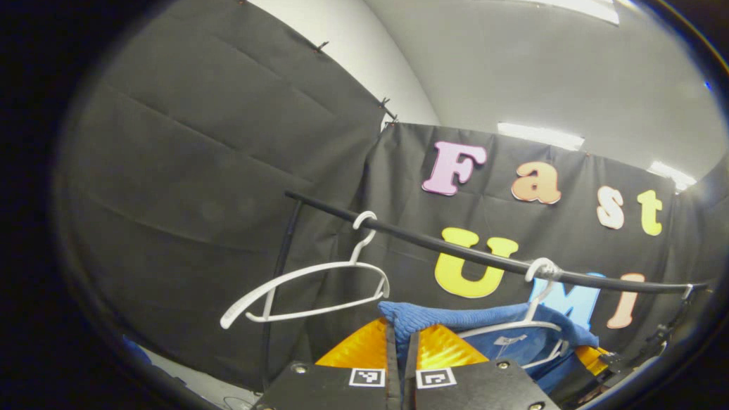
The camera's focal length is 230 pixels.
Q: The black rail at pixel (x=478, y=258) is how far from the camera? Report lengths in mm. No need to be exact. Just the number.
A: 255
Q: Looking at this photo, what's the depth of the spot at (x=270, y=203)? Report lengths in mm. No need to be exact. Just the number.
A: 901
Q: How much distance lies between the spot at (x=299, y=140) and the black rail at pixel (x=478, y=258), point to point? Report lengths in mm. No need to be exact. Just the number.
A: 940
Q: How far from the spot at (x=379, y=233) is the spot at (x=262, y=273)? Report lengths in mm. No need to be exact. Just the number.
A: 581
